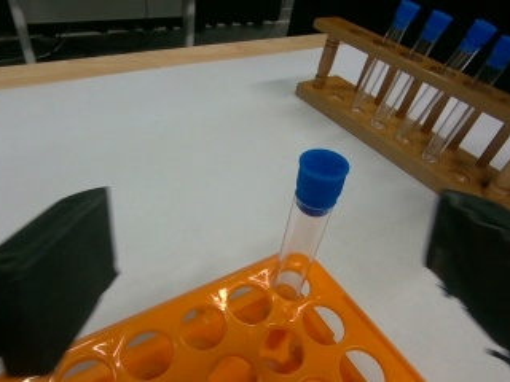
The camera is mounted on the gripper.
If you widened the canvas to add room next to the blue cap near (322, 164) on the side away from the blue-capped test tube near (509, 46), which edge would you extend, left or right? left
Suppose the frame were flipped horizontally; would the blue cap near (322, 164) then be rightward of the blue-capped test tube near (509, 46)? yes
Is the wooden rack near (464, 172) lost if only the right half of the frame is kept? no
